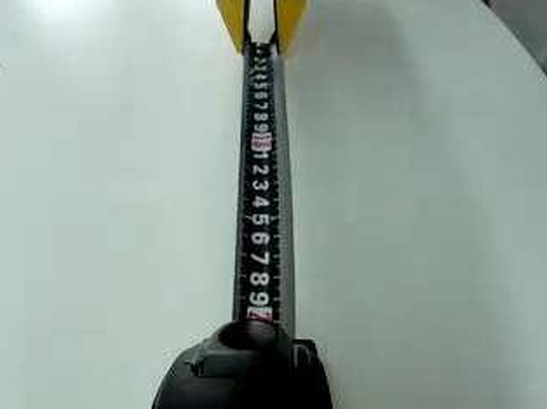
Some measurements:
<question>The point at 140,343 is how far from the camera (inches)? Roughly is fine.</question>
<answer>6in.</answer>
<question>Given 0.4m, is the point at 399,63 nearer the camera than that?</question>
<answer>Yes.</answer>
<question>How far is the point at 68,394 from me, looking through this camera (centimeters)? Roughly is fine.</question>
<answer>14cm.</answer>
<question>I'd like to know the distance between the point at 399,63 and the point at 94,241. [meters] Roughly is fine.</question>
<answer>0.24m.</answer>
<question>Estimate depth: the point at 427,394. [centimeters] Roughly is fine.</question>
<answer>14cm.</answer>
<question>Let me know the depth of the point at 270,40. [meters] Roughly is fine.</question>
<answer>0.26m.</answer>
